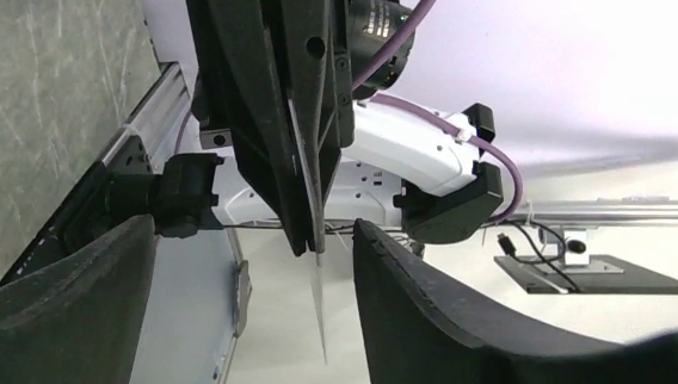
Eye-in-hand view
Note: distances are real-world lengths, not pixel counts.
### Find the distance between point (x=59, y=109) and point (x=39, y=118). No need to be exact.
3 cm or so.

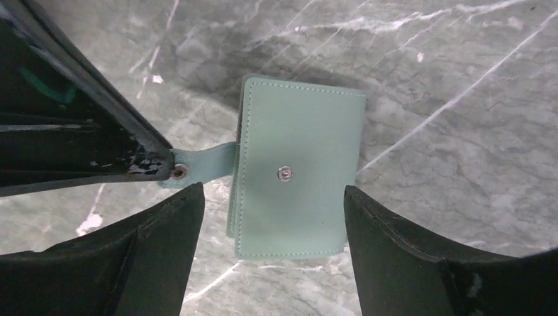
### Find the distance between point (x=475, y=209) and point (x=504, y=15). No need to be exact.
12 cm or so.

